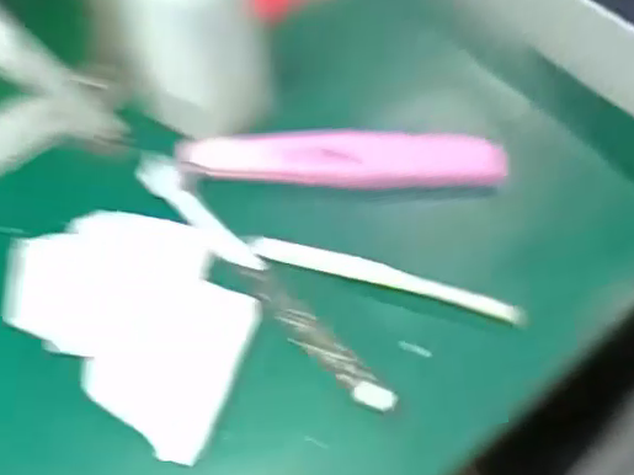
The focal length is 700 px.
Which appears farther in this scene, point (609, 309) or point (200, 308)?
point (609, 309)

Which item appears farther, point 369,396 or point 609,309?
point 609,309

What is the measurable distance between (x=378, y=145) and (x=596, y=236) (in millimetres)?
156

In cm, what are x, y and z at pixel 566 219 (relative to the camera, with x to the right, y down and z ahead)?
(16.2, -1.2, 45.4)

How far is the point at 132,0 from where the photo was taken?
0.390 m

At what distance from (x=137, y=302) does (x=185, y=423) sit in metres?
0.067

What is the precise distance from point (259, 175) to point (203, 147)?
35 mm

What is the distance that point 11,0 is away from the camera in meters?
0.820

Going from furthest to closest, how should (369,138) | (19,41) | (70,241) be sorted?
(19,41), (369,138), (70,241)

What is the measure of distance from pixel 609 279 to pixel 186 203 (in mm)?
264

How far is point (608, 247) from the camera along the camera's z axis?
43.7 centimetres

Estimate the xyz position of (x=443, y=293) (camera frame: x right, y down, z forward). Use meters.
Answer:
(0.066, 0.029, 0.364)

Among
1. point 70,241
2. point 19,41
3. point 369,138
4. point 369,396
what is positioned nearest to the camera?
point 369,396

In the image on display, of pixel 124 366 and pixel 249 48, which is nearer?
pixel 124 366

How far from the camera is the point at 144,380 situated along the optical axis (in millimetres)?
334

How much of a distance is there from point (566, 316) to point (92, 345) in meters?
0.295

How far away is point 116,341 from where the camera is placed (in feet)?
1.119

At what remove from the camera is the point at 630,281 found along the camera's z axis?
1.402 ft

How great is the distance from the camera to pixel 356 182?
407mm

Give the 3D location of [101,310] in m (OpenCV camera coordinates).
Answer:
(-0.107, 0.036, 0.346)

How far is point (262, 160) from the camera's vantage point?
0.402m

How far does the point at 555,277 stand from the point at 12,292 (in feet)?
1.075

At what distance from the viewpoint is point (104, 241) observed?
1.198 feet
